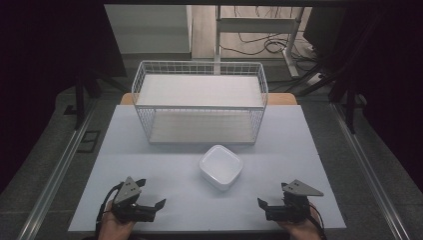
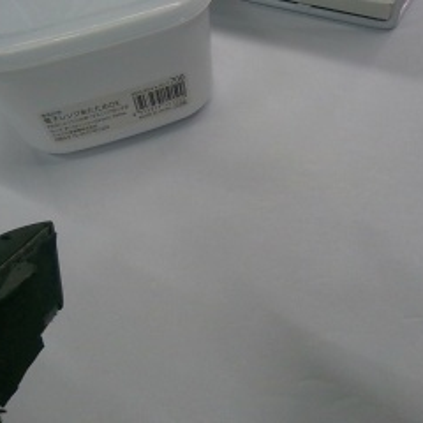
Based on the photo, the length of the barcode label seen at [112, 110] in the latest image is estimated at 2.6 inches.
